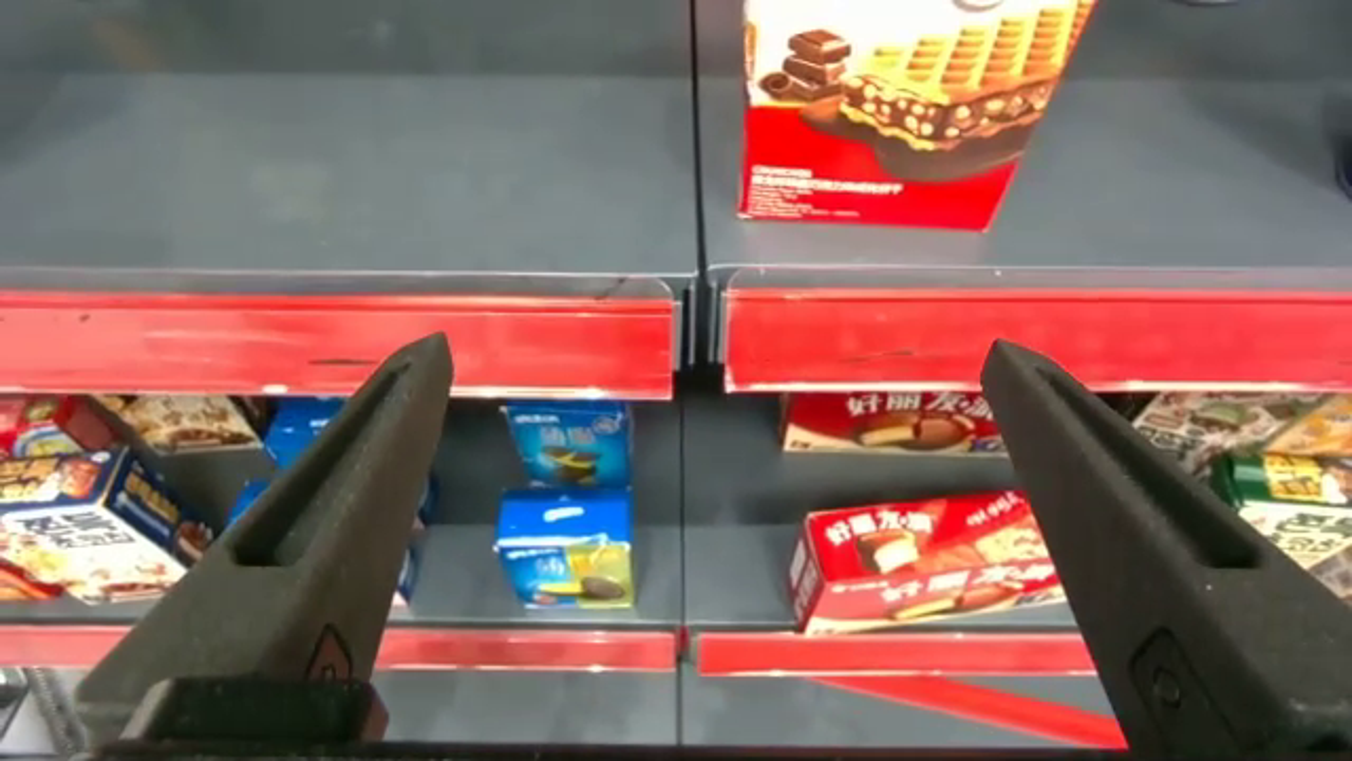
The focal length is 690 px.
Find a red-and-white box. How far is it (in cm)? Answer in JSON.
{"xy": [898, 87], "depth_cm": 22.0}
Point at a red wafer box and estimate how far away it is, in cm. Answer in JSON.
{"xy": [898, 563], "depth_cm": 49.4}
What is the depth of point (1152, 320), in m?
0.25
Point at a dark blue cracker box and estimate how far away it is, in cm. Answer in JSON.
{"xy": [565, 531], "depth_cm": 49.0}
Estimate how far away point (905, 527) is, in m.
0.51
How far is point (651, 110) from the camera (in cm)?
31.6
